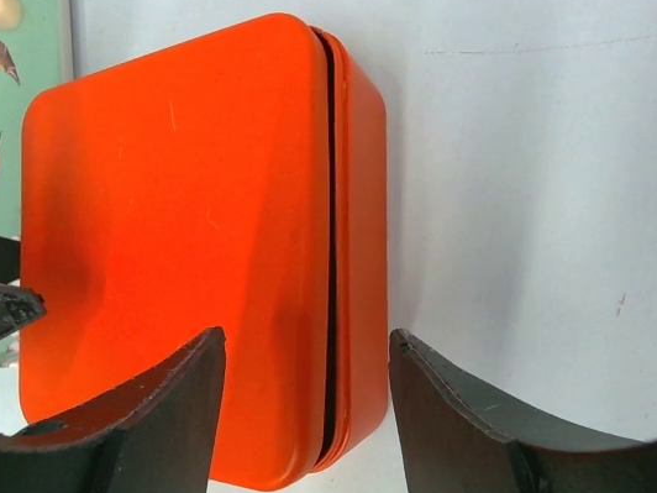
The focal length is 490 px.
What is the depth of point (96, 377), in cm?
22.8
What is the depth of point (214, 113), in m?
0.20
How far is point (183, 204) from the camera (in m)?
0.20
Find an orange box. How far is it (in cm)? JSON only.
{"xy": [203, 182], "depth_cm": 20.0}
